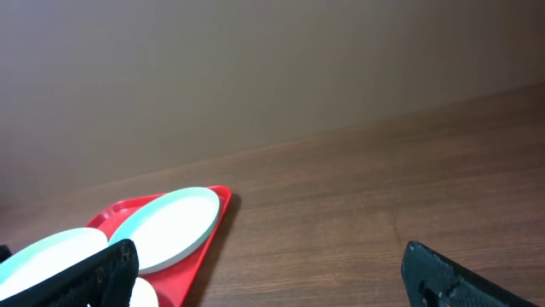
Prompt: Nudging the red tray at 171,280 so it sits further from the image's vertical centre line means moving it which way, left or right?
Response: left

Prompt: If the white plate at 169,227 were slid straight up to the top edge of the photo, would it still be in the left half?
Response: yes

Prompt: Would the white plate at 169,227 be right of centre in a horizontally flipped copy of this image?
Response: yes

